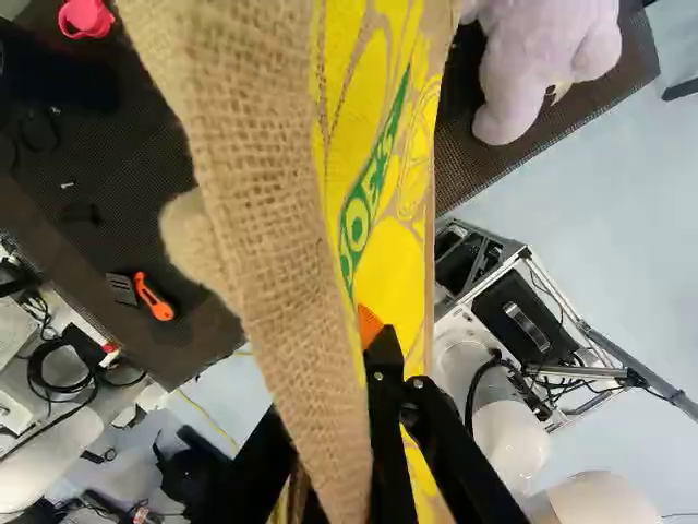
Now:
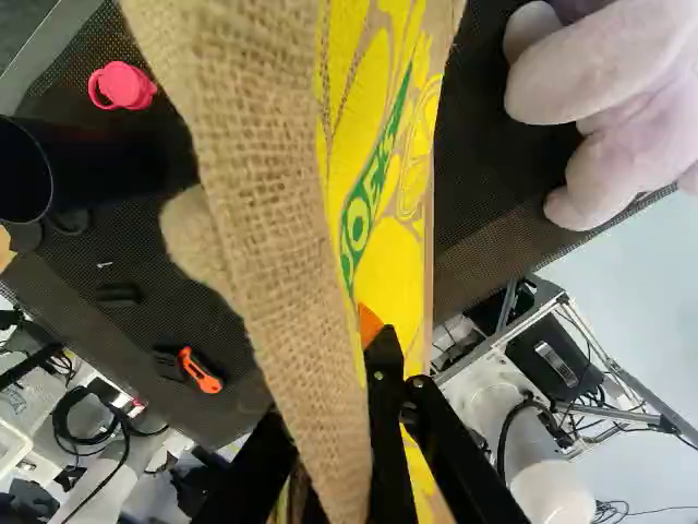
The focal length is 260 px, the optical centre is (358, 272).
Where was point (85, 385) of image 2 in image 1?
[60, 333]
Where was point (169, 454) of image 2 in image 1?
[138, 407]
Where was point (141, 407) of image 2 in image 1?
[113, 353]
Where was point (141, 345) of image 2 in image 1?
[99, 270]
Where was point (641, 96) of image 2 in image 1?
out of view
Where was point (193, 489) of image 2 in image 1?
[177, 471]
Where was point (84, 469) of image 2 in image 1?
[53, 415]
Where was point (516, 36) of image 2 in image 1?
out of view
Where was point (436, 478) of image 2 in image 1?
on the gripper
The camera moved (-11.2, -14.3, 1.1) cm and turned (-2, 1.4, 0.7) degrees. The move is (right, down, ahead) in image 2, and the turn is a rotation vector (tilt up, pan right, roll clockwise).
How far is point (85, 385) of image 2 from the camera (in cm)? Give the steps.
Same point in image 1: (60, 333)
Lens distortion: too large to triangulate
Estimated depth ≈ 64.2 cm
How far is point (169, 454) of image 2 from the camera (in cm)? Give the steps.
Same point in image 1: (138, 407)
Lens distortion: small
Without the rotation = (138, 407) rotated by (2, -1.4, -0.7) degrees = (133, 401)
Shift in y = 401 - 454 = -53 px
Pixels from centre = 401 - 272 = 129 px
Depth = (focal length · move down - pixels from centre · move ahead) / shift = (260 · (-14.3) - 129 · 1.1) / (-53) = (-3718 - 141.9) / (-53) = -3859.9 / (-53) = 72.8 cm
